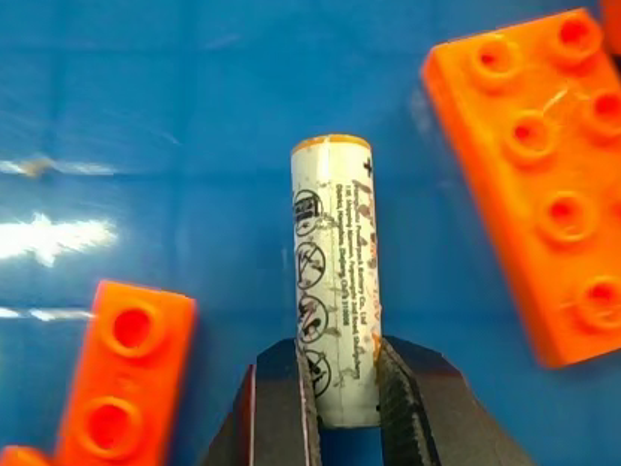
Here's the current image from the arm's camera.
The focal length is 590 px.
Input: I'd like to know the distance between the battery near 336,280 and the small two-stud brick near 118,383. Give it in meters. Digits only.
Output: 0.039
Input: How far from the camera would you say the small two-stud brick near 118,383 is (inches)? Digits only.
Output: 3.7
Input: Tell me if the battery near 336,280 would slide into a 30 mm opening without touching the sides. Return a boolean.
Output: true
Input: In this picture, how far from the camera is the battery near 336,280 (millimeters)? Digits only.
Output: 94
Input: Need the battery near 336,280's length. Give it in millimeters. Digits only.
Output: 47
